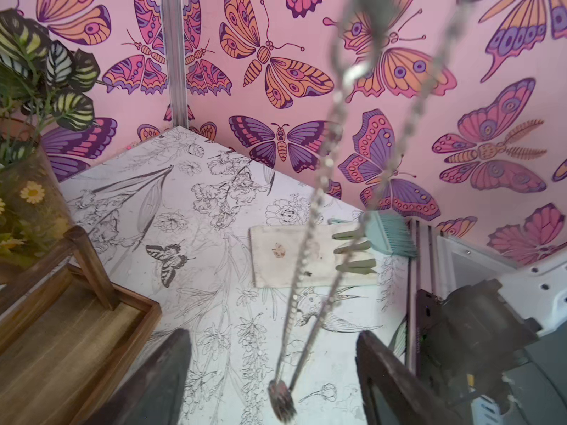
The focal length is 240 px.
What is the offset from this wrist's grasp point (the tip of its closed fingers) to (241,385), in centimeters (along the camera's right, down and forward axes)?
(-5.2, 16.2, 21.7)

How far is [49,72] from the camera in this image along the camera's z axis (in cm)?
27.7

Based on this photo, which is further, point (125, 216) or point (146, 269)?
point (125, 216)

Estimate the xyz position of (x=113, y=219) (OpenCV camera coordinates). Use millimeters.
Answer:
(-324, 11, 443)

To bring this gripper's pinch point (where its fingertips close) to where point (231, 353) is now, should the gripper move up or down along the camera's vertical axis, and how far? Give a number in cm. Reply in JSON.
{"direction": "down", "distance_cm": 13.7}

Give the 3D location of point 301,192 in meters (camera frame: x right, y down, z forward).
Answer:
(0.043, -0.050, 0.618)

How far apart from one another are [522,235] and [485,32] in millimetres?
401

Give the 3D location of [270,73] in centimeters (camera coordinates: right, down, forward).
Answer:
(-3.4, -31.7, 57.3)

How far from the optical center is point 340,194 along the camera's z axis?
0.675m

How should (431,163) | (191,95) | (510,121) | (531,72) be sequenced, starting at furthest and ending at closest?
(191,95), (431,163), (510,121), (531,72)

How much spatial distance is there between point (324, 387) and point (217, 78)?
2.253ft

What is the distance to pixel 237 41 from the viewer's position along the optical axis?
0.566 metres

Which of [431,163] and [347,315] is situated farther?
[431,163]

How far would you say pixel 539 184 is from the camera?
1.569 ft

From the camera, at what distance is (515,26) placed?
379mm

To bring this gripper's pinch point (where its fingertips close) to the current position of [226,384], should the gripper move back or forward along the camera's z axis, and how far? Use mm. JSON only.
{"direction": "forward", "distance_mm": 214}

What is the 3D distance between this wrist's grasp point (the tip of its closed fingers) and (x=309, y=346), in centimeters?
30.0

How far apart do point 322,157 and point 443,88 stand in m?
0.281

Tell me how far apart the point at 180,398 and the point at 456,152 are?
23.71 inches

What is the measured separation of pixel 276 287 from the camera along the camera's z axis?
1.359ft

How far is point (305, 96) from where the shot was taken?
569 millimetres

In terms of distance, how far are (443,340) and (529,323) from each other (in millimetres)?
105

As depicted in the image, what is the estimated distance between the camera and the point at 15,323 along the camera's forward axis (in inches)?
11.07

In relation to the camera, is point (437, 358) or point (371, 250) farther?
point (371, 250)

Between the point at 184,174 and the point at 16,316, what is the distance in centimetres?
36.7

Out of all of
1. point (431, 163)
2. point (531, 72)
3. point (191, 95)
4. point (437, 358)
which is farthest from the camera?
point (191, 95)

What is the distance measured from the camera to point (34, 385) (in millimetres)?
265
